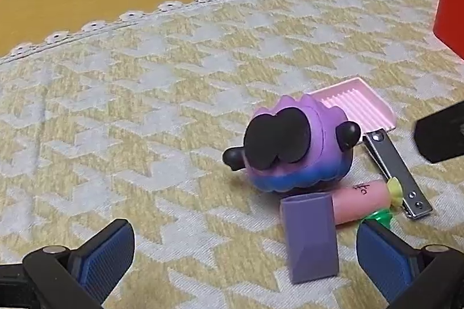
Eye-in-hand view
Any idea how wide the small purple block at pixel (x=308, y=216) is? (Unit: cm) About 2cm
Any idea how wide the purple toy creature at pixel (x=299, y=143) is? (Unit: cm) About 5cm
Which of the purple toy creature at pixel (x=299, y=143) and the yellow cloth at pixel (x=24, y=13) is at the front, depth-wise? The purple toy creature
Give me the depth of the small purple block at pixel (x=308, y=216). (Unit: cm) About 17cm
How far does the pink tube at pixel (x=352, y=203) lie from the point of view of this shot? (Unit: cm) About 19cm
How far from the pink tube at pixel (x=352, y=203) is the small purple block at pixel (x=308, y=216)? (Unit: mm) About 30mm
